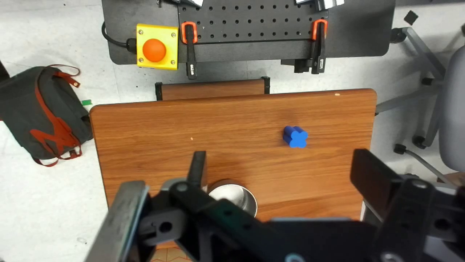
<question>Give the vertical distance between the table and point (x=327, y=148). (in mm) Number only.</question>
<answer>0</answer>
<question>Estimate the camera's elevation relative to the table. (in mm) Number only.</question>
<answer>516</answer>
